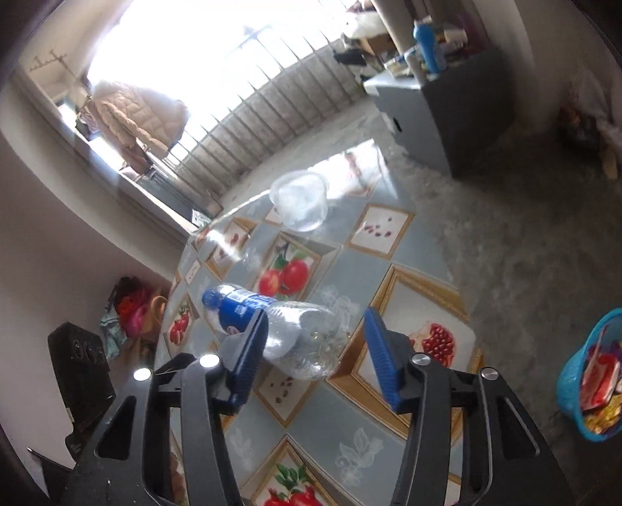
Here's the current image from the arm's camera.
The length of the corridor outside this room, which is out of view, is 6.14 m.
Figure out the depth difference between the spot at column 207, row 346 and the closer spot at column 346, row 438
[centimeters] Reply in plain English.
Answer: 16.1 centimetres, approximately.
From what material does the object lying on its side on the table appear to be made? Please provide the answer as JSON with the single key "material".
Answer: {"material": "plastic"}
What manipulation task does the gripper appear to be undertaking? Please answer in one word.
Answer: Grasping
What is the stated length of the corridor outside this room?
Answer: The stated length of the corridor is 6.14 m.
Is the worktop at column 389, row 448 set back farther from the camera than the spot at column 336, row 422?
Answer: Nope.
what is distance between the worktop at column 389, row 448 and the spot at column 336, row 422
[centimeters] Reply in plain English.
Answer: Roughly 4.8 centimetres.
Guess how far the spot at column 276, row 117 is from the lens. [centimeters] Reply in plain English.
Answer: About 185.8 centimetres from the camera.
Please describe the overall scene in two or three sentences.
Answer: A two-fingered gripper with blue pads is positioned over a table covered with a cloth printed with fruit in frames, on which a clear bottle and a translucent container rest. Beyond the table are a bare grey floor, a grey cabinet with items on top, and a bright opening with metal railings. A puffy jacket hangs on the left, and a blue basket of colourful packets stands on the right.
